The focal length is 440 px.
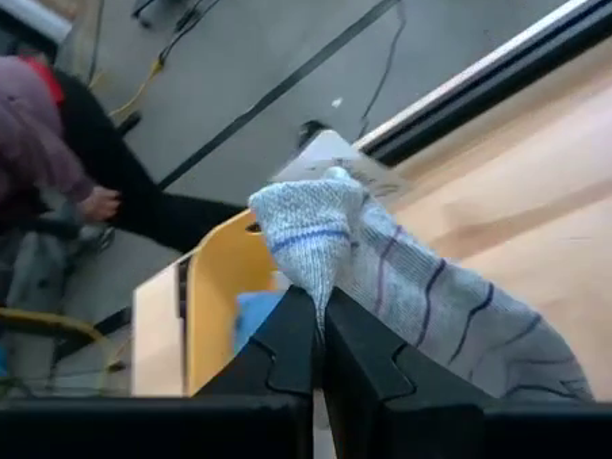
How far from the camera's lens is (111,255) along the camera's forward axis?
237.2cm

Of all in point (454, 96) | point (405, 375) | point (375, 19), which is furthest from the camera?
point (375, 19)

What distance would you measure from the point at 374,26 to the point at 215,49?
1089mm

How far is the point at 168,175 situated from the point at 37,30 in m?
2.83

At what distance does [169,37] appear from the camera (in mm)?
2883

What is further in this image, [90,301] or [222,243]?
[90,301]

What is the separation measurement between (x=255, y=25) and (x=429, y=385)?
2.51m

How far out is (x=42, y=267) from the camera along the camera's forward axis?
2820mm

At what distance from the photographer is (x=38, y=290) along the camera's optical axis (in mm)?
2746

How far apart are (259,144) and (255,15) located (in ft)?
2.92

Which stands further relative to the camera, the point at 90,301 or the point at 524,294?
the point at 90,301

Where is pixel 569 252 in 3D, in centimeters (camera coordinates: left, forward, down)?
(-15.5, 27.1, 1.4)

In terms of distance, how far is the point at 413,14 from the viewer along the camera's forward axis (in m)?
1.64

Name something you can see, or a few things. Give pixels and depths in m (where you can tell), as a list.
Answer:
- blue-grey cloth (256, 312)
- sock (310, 251): 0.102 m

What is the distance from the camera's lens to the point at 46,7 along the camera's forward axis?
3.82 m

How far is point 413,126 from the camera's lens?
1.170 ft

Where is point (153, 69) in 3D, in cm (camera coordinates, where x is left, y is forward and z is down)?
(103.5, 289.5, -108.3)

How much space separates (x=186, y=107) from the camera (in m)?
2.44
